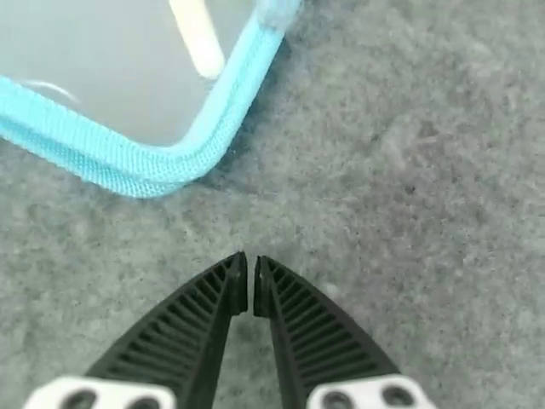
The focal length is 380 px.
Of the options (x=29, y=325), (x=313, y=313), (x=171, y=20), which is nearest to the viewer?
(x=313, y=313)

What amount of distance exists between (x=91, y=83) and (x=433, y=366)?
0.536ft

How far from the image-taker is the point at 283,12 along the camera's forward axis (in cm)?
15.2

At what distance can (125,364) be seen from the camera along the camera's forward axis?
81 millimetres

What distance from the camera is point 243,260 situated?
125mm

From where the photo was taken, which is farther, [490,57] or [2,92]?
[490,57]

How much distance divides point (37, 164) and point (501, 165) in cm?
17.8

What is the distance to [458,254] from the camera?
15.0 cm

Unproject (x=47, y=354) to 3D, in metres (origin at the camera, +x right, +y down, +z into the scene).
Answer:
(-0.078, 0.050, 0.128)

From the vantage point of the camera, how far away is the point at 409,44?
0.527 ft

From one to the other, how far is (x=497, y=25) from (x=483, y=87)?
0.031 meters

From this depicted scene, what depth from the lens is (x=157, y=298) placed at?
134 millimetres

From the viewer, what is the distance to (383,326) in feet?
0.464

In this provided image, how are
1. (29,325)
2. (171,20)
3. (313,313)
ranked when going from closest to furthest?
1. (313,313)
2. (29,325)
3. (171,20)

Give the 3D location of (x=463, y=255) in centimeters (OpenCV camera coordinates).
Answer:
(7.1, 2.0, 15.1)

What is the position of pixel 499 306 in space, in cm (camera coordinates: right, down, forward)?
(8.5, 3.9, 15.0)

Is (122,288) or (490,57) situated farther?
(490,57)

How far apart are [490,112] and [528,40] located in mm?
41

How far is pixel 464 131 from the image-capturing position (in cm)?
15.8

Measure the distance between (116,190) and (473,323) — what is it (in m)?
0.140

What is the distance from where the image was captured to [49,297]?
13.0 cm

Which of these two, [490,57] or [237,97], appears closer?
[237,97]

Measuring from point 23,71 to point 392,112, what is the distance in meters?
0.141
